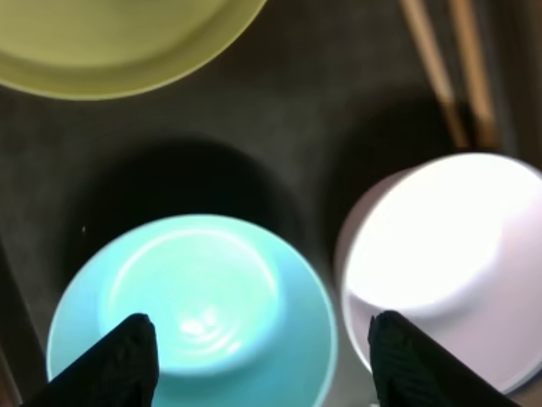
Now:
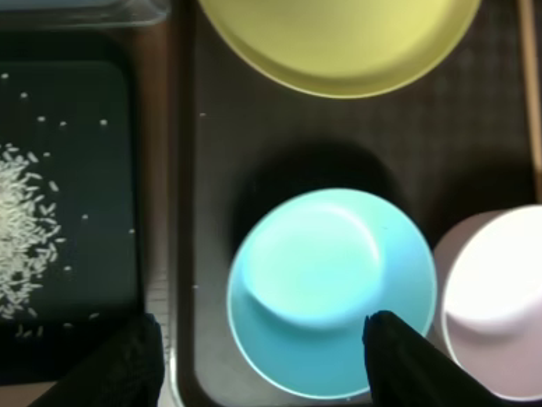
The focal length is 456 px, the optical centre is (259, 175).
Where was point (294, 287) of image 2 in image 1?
[175, 333]
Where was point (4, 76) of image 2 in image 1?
out of view
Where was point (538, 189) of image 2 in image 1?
[452, 125]
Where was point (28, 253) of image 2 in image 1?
out of view
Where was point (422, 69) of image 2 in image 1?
[246, 18]
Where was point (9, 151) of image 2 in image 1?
out of view
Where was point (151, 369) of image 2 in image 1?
on the gripper
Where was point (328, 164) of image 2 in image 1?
[172, 172]
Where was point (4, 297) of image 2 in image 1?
out of view
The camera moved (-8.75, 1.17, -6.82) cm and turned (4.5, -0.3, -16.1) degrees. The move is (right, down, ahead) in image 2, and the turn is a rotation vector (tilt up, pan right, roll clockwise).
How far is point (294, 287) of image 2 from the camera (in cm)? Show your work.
Match in image 1: (175, 333)
Lens distortion: small
With the camera's turn undone = (175, 333) rotated by (-4.5, 0.3, 16.1) degrees = (128, 343)
Parallax in x = 128 - 294 = -166 px
Pixels from centre = 128 - 259 = -131 px
Depth = (focal length * move right - pixels from centre * move ahead) / parallax = (456 * (-8.75) - (-131) * (-6.82)) / (-166) = (-3990 - 893.42) / (-166) = -4883.42 / (-166) = 29.4 cm
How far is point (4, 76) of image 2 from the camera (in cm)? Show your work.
Match in image 1: out of view, so can't triangulate
Estimated depth: about 26.3 cm
